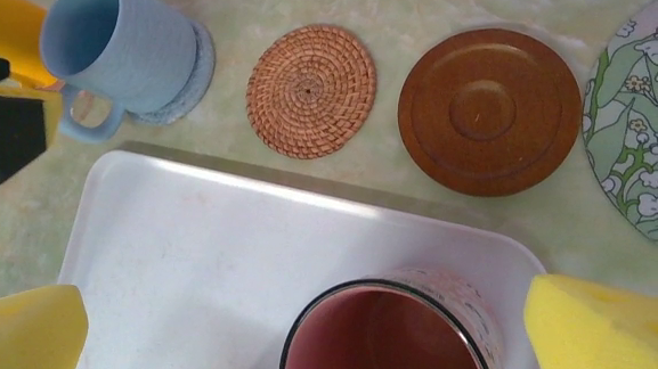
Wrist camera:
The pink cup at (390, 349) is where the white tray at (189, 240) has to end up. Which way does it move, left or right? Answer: right
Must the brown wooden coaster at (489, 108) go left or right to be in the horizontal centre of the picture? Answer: left
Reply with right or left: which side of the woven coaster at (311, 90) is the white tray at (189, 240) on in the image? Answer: left
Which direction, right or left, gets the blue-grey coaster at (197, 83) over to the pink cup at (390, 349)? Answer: right
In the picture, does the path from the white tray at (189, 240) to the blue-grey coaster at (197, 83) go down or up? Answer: up
